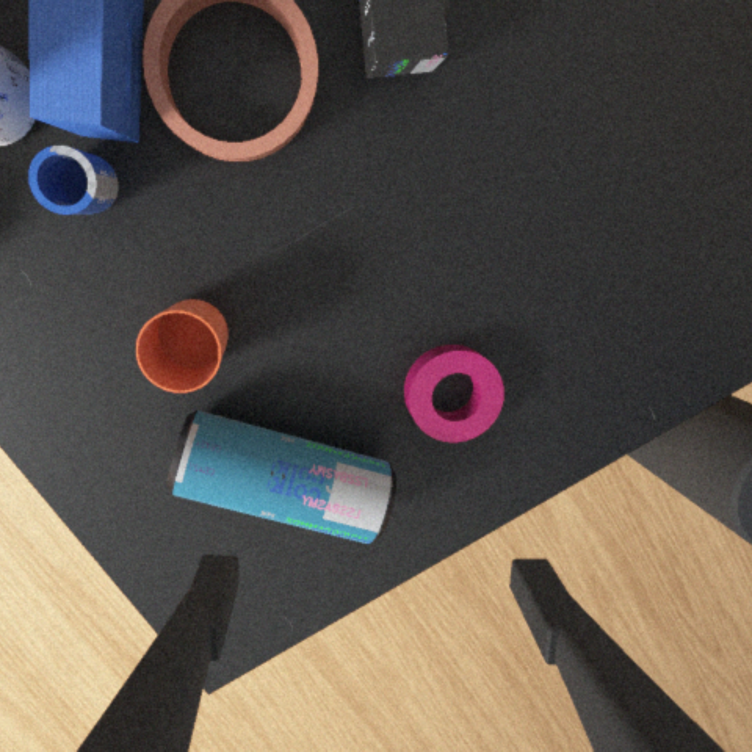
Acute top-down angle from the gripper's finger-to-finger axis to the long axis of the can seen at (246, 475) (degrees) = 17
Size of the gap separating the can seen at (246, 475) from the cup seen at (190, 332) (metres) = 0.02
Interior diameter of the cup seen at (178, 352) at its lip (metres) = 0.04
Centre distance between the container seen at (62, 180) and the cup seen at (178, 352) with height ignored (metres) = 0.11
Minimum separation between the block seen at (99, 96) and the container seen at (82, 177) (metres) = 0.01
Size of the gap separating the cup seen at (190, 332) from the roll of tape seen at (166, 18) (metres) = 0.08
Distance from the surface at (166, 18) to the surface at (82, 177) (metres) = 0.10
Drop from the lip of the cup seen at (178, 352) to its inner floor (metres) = 0.05
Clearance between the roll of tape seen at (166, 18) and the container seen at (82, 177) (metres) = 0.04
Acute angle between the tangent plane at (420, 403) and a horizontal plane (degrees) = 0
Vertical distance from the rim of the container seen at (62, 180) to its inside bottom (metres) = 0.04
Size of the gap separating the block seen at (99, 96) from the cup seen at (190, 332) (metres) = 0.09
